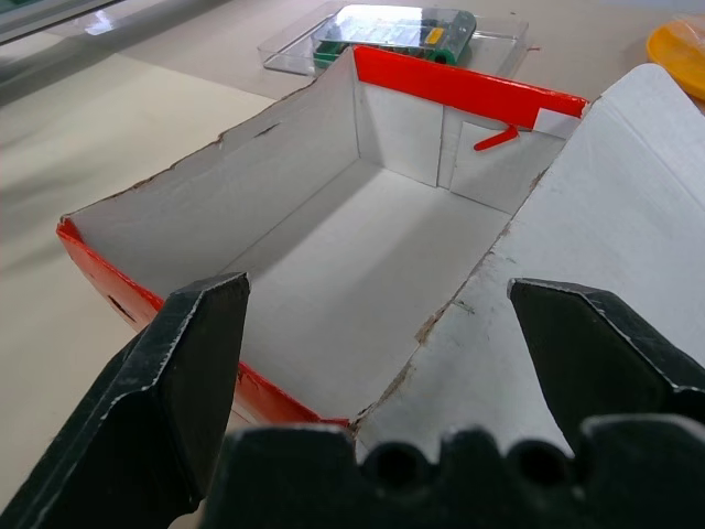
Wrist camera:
(1) How far back from the lens is pixel (414, 111)?
Solution: Roughly 10.5 inches.
(2) Depth to pixel (232, 382), please.
Solution: Roughly 3.4 inches.
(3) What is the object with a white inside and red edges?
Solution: It is an open cardboard box with nothing inside.
(4) How much more remote from the camera is the empty box at (354, 254) than the lid at (618, 230)?
Solution: Roughly 3.9 inches.
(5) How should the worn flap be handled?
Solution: Move it gently, because its crease is worn and could tear.
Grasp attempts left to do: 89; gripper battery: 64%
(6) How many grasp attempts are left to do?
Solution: 89 grasp attempts
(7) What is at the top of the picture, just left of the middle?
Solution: A clear plastic case with a green and dark item
